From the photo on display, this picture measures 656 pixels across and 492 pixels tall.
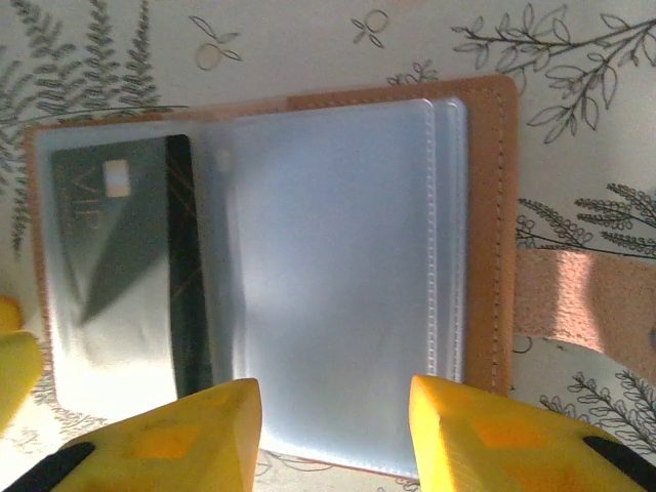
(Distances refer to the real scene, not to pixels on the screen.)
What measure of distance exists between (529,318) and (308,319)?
56mm

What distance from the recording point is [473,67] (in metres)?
0.097

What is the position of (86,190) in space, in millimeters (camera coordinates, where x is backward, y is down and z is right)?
(-125, -17, -77)

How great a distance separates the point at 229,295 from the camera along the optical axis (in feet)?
0.381

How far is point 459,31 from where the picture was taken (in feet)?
0.320

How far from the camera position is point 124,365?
0.127 m

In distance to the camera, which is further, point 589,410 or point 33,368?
point 33,368

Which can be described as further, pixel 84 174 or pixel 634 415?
pixel 84 174

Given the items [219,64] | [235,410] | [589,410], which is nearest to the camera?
[235,410]

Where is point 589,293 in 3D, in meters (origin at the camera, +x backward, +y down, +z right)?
(-0.093, 0.011, 0.061)

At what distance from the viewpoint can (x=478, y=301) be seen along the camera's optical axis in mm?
101

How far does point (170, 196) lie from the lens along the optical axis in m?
0.115

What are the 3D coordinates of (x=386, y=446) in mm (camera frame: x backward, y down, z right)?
(-106, 54, 15)

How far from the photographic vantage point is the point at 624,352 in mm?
92

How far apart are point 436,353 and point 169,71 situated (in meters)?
0.117

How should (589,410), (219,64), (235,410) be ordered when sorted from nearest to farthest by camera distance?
(235,410) → (589,410) → (219,64)

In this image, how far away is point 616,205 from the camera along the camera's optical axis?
9.0 centimetres

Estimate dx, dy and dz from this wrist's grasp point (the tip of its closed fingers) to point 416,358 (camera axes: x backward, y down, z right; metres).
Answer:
(-0.012, -0.006, 0.021)

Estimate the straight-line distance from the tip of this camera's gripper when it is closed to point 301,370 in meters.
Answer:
0.020

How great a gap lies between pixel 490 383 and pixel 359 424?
0.036 m

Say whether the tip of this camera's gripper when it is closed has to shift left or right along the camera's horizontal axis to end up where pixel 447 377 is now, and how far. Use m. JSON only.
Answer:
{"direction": "right", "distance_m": 0.030}

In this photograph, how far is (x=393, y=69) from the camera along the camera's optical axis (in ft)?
0.340

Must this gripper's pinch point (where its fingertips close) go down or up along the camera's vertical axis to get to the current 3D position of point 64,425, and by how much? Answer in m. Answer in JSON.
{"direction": "down", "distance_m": 0.037}

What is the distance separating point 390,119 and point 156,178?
6.9cm

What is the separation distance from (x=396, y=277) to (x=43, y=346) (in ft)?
0.478

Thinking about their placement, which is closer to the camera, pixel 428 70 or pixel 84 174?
pixel 428 70
